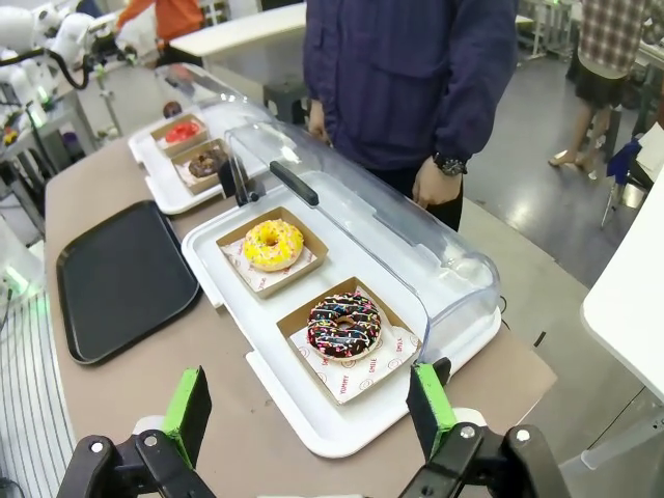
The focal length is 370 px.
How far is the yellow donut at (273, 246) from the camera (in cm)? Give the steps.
Actual size ≈ 8.6 cm
Edges: (260, 269), (284, 222)
Apparent size = √((284 - 260)² + (269 - 222)²) = 53 px
Depth = focal length · actual size / apparent size = 370 · 8.6 / 53 = 60.0 cm
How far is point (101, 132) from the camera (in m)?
2.852
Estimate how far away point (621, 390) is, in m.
1.089
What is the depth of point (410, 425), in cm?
40.2
